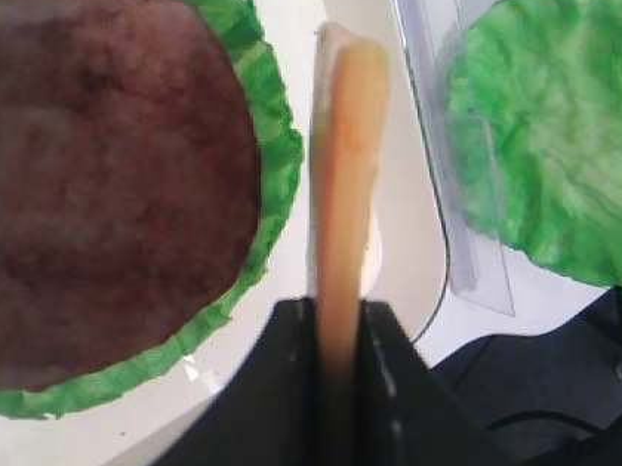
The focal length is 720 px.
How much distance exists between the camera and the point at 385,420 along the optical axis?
0.08 metres

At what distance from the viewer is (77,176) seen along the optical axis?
15.6cm

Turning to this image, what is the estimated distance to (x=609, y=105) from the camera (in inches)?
9.28

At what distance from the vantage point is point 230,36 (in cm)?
18.8

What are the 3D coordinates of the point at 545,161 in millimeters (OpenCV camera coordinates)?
(86, -26, 263)

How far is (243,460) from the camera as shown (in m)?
0.07

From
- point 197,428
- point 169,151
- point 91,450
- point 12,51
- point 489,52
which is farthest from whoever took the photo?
point 489,52

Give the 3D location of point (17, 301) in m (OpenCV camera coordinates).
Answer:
(-0.061, 0.014, 0.156)

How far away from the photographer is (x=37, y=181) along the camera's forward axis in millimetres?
152

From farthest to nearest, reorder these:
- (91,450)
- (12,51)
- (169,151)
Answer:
1. (91,450)
2. (169,151)
3. (12,51)

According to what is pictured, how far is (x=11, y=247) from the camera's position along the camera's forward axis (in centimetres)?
15.2

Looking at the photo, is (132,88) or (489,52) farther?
(489,52)

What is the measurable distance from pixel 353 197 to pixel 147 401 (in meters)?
0.16

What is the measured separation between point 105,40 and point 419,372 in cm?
9.8

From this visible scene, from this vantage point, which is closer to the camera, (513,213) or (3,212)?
(3,212)

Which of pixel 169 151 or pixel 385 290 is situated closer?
pixel 169 151

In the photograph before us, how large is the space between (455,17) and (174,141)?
11.9 centimetres

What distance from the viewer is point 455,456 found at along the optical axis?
2.99 inches

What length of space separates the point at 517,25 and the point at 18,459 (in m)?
0.20

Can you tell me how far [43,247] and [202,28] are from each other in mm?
59

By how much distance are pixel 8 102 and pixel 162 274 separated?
52 mm

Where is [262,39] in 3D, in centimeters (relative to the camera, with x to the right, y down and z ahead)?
(-1.3, -5.1, 18.8)

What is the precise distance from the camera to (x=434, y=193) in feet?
0.80
